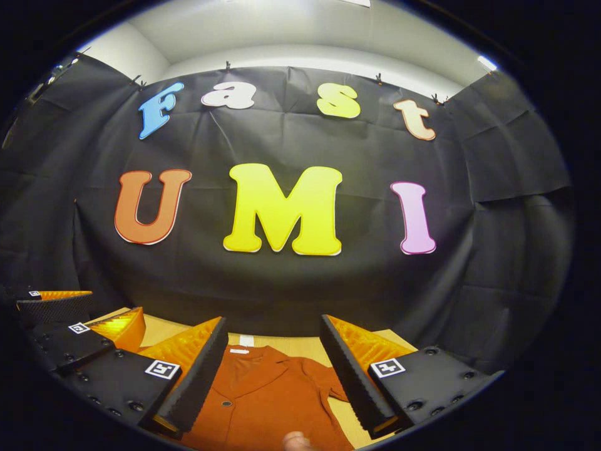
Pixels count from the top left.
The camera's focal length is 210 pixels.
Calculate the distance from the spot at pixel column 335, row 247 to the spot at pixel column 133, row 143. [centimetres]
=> 85.0
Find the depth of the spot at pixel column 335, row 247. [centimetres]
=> 63.4
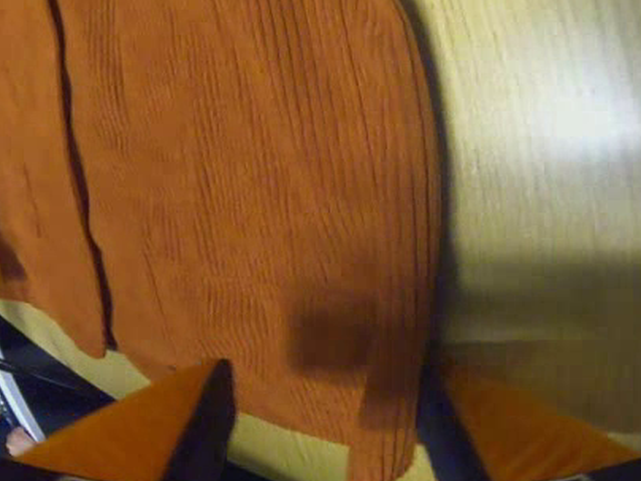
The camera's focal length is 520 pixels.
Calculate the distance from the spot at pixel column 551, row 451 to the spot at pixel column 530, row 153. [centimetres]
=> 7.7
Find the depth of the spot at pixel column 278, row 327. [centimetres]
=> 18.0
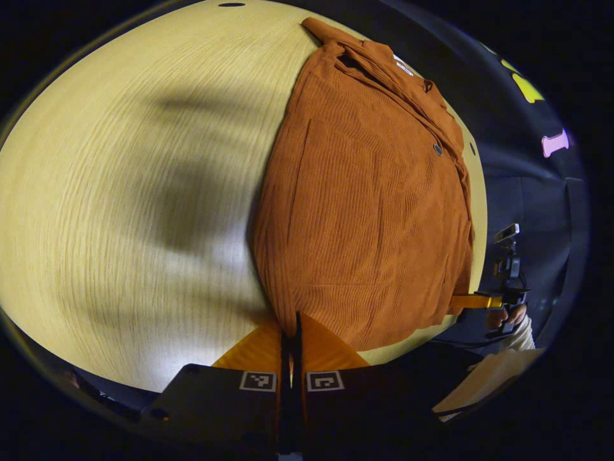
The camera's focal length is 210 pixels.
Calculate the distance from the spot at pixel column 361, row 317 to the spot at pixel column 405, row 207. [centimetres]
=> 12.9
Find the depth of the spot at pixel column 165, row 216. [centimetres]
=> 10.0
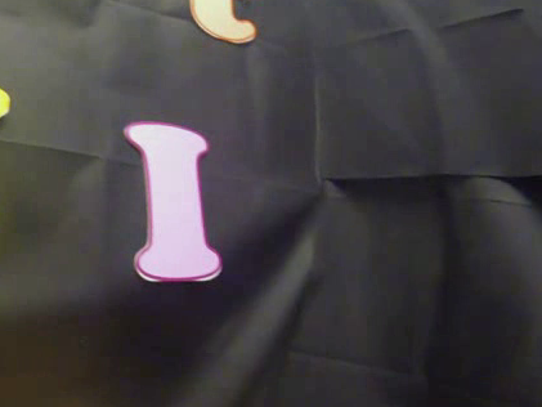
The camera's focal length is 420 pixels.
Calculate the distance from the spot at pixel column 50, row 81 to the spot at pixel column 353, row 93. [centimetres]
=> 69.2
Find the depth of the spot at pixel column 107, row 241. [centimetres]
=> 61.4
